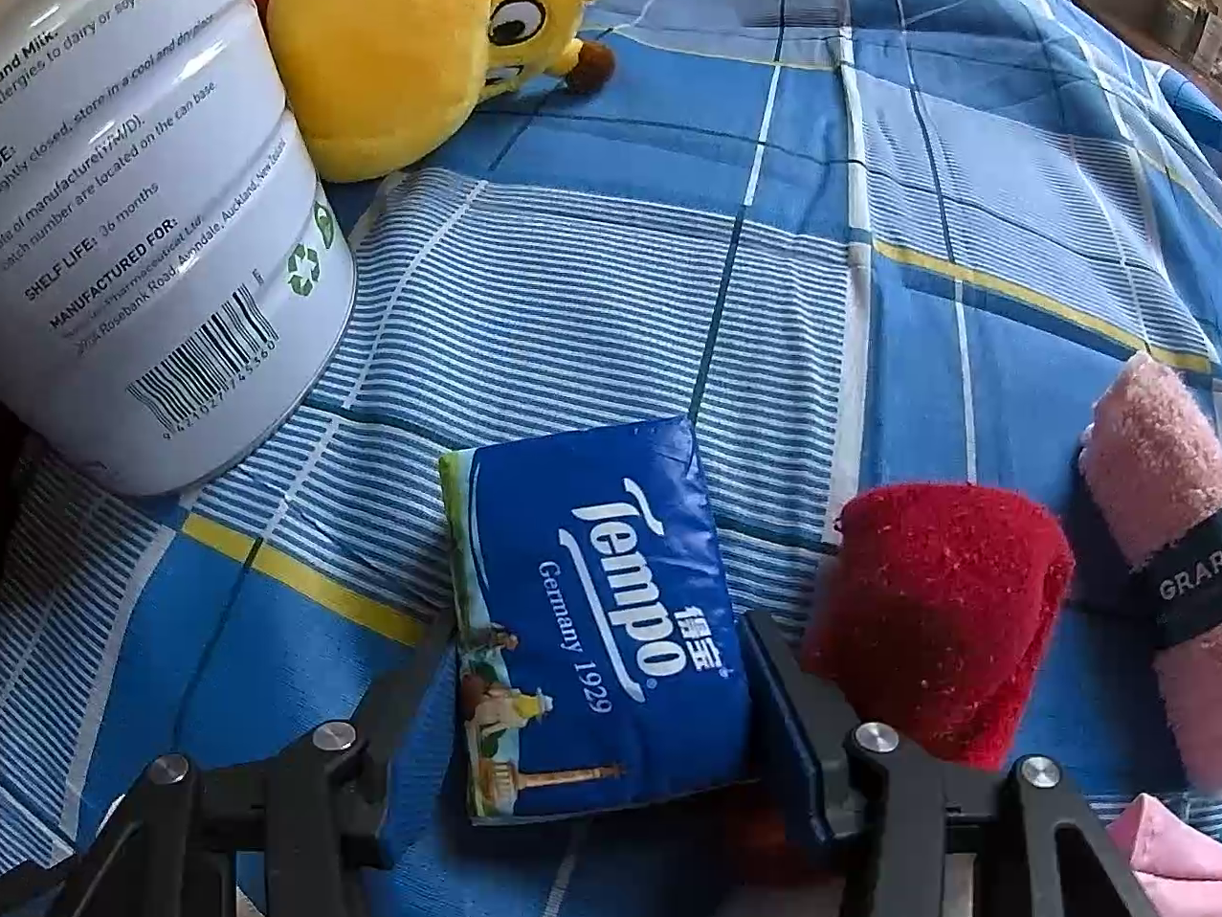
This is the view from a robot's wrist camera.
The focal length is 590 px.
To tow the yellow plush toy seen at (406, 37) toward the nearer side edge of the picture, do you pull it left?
yes

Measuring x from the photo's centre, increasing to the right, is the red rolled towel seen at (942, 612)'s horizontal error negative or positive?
positive

